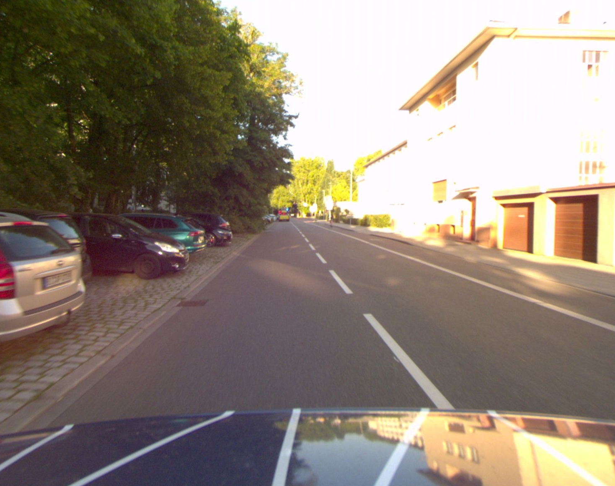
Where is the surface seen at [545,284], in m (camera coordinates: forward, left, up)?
(10.55, -6.40, -1.08)

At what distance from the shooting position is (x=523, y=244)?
16.9 m

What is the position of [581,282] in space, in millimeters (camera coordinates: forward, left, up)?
(10725, -7485, -1048)

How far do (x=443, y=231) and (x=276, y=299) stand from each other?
19.0m

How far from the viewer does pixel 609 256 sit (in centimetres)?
1214

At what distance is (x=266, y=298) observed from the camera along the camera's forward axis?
777 cm

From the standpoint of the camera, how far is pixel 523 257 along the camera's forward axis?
54.7 feet

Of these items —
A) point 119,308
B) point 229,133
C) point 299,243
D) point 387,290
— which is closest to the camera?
point 119,308

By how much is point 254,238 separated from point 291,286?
52.9 ft

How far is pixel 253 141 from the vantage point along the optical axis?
25.5 m

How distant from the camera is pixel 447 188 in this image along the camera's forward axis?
23.4m

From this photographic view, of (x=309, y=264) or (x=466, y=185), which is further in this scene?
(x=466, y=185)

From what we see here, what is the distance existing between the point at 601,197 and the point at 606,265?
216 centimetres

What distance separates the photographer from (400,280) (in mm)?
9987

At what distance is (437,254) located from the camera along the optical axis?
1793 centimetres

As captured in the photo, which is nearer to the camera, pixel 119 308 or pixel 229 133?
pixel 119 308

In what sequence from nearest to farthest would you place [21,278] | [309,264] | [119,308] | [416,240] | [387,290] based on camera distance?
[21,278] < [119,308] < [387,290] < [309,264] < [416,240]

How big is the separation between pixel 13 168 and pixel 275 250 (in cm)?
1080

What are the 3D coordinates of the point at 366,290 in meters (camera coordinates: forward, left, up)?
(8.50, -1.28, -1.03)

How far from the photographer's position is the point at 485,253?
18327 mm

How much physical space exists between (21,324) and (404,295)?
6.50 m

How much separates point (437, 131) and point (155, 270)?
21.8m

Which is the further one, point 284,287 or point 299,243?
point 299,243
